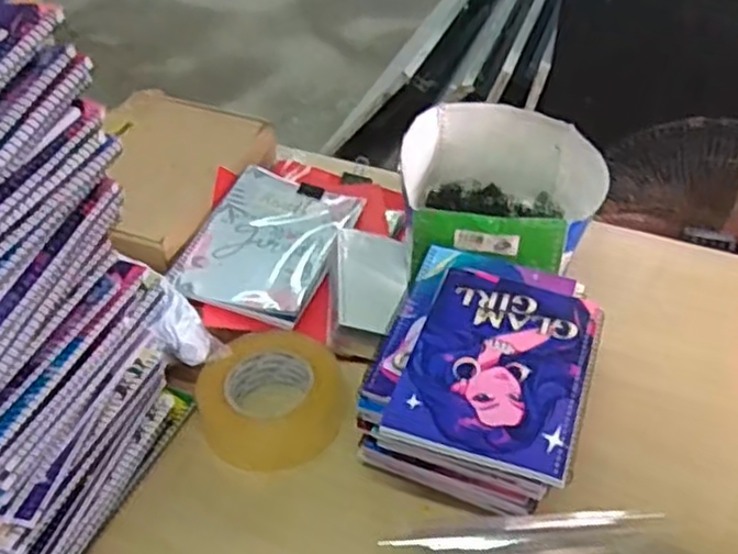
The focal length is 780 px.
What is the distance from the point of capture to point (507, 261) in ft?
2.617

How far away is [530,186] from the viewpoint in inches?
40.40

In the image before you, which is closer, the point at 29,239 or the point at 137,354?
the point at 29,239

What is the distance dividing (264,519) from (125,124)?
2.089 ft

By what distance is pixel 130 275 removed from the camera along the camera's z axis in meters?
0.632

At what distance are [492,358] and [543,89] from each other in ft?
6.601

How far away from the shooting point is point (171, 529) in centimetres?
68.2

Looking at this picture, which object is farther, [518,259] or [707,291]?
[707,291]

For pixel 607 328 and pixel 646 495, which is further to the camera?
pixel 607 328

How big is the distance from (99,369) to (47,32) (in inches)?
10.29

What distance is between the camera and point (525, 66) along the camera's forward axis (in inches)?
101.32

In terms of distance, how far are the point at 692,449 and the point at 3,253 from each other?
0.628 m

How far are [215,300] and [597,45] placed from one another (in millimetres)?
1807

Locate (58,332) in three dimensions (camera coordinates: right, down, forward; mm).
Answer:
(-228, 41, 574)

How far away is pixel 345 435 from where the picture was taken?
0.763 metres

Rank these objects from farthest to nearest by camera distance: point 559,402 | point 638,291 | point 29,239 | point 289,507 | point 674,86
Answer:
point 674,86, point 638,291, point 289,507, point 559,402, point 29,239

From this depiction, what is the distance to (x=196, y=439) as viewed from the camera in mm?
736

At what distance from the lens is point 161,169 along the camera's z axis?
1047 mm

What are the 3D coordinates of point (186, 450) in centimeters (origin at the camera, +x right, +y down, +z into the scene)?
(-17.1, 16.2, 73.0)

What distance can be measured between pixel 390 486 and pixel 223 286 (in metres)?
0.302

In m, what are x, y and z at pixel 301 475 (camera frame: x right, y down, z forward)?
(-0.063, 0.186, 0.733)

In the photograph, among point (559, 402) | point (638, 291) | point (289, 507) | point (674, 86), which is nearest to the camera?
point (559, 402)

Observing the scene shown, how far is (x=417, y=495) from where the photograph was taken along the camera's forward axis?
718mm
